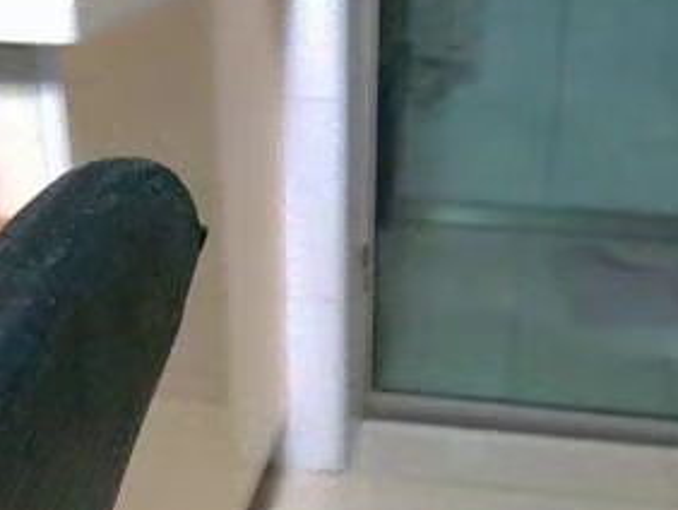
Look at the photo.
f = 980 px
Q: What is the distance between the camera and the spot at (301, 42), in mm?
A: Somewhere near 1062 millimetres.
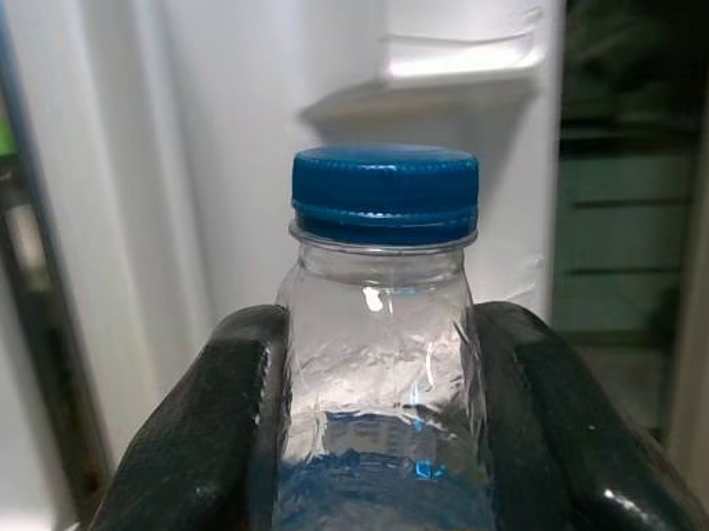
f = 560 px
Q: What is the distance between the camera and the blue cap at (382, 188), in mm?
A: Somewhere near 75 millimetres.
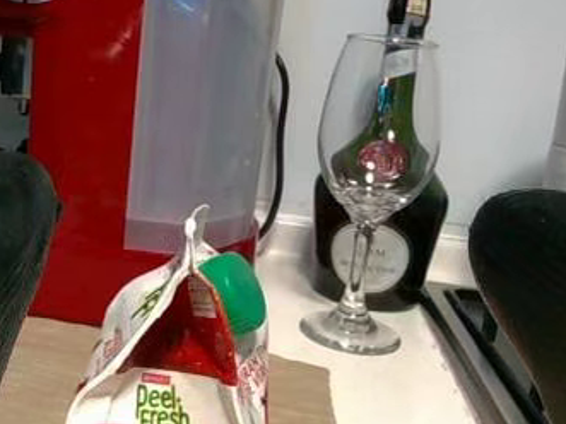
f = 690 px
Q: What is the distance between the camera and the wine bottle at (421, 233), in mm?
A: Somewhere near 492 millimetres.
